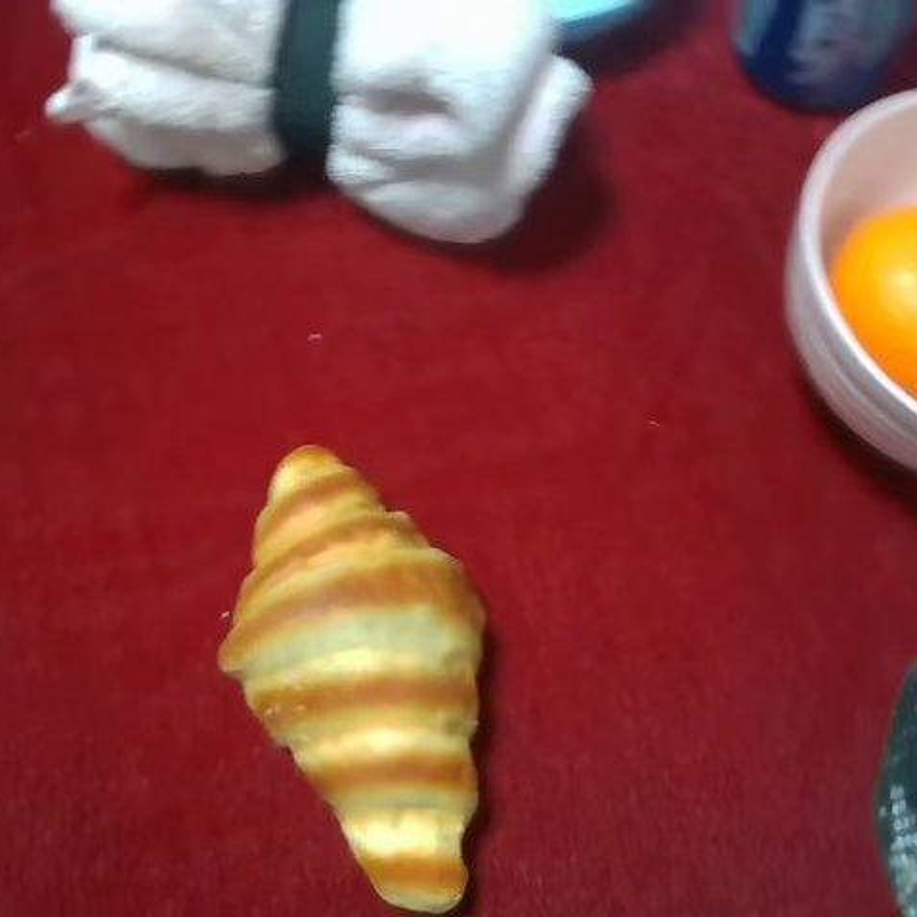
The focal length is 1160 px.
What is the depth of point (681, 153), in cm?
50.5
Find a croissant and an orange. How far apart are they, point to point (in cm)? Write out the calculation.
Croissant: pixel (363, 665), depth ≈ 35.8 cm
Orange: pixel (910, 291), depth ≈ 41.7 cm
Difference in the image plane ≈ 23.0 cm
Depth difference = 41.7 − 35.8 = 5.9 cm
Total distance = √(difference in the image plane² + depth difference²) = √(23.0² + 5.9²) = 23.7 cm
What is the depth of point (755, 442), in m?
0.453
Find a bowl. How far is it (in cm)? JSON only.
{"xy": [826, 344], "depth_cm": 40.4}
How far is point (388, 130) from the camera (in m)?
0.423
